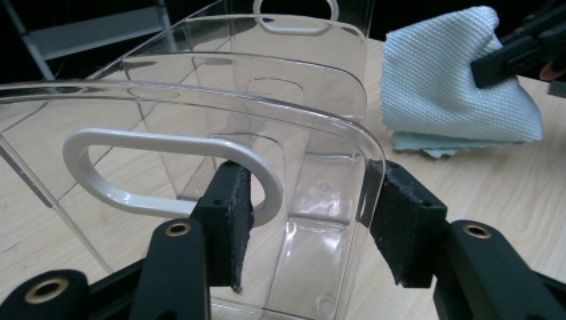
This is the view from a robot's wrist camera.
### Tell me the distance between the camera and the spot at (398, 242).
3.1 inches

### The spot at (401, 146) and the spot at (397, 304): which of them is farther from the lens?
the spot at (401, 146)

### The spot at (96, 28) vs the spot at (111, 128), which is nearer the lens?
the spot at (111, 128)

### Which object has the greater depth, the spot at (88, 179) or the spot at (539, 16)?
the spot at (539, 16)

